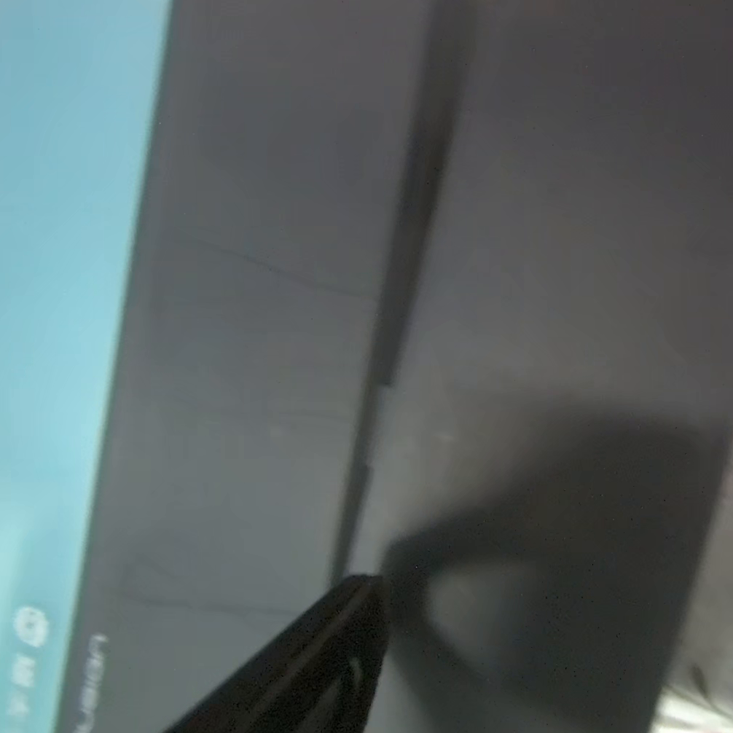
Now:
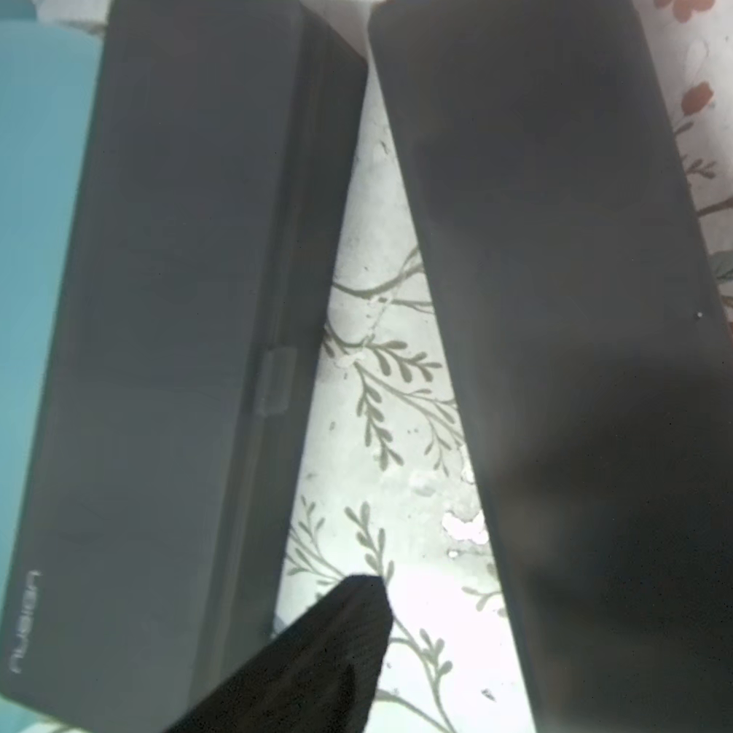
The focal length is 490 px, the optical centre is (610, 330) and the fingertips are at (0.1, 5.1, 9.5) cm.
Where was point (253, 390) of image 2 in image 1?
[366, 435]
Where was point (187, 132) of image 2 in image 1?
[282, 97]
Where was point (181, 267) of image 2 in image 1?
[273, 273]
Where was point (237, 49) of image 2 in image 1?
out of view
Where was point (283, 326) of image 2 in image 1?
[393, 355]
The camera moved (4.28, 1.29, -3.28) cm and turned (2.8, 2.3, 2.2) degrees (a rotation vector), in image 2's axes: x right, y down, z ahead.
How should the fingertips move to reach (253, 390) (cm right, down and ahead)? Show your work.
In image 1: (366, 435)
Lens distortion: small
Without the rotation = (366, 435) rotated by (-2.8, -2.3, -2.2) degrees = (343, 473)
Shift in x = 343 − 253 = 90 px
Pixels from centre = 343 − 610 = -267 px
Depth = (focal length × move right − pixels from centre × move ahead) ÷ shift = (490 × 4.28 − (-267) × (-3.28)) ÷ 90 = (2097.2 − 875.76) ÷ 90 = 1221.44 ÷ 90 = 13.6 cm
Right of the camera ≈ -9.9 cm
Down from the camera ≈ 1.5 cm
Offset = (right, down, depth) − fingertips = (-9.9, 1.5, 13.6) − (0.1, 5.1, 9.5) = (-10.0, -3.6, 4.1) cm
Between the fingers? no
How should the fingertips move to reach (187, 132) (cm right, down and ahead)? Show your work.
In image 1: (282, 97)
Lens distortion: small
Without the rotation = (282, 97) rotated by (-2.8, -2.3, -2.2) degrees = (252, 133)
Shift in x = 252 − 187 = 65 px
Pixels from centre = 252 − 610 = -358 px
Depth = (focal length × move right − pixels from centre × move ahead) ÷ shift = (490 × 4.28 − (-358) × (-3.28)) ÷ 65 = (2097.2 − 1174.24) ÷ 65 = 922.96 ÷ 65 = 14.2 cm
Right of the camera ≈ -12.3 cm
Down from the camera ≈ -5.4 cm
Offset = (right, down, depth) − fingertips = (-12.3, -5.4, 14.2) − (0.1, 5.1, 9.5) = (-12.4, -10.5, 4.7) cm
Between the fingers? no
